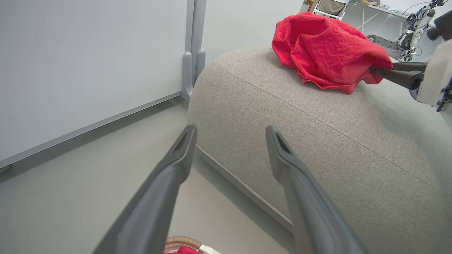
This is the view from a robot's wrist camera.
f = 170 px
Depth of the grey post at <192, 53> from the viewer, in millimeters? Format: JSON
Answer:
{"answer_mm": 650}
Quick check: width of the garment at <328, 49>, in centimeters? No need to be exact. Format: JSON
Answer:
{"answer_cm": 17}
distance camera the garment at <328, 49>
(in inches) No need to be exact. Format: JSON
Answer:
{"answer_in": 11}
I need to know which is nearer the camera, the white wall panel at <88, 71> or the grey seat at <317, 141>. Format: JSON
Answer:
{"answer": "grey seat"}
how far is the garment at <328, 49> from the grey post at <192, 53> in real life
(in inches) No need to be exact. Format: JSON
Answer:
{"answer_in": 19}
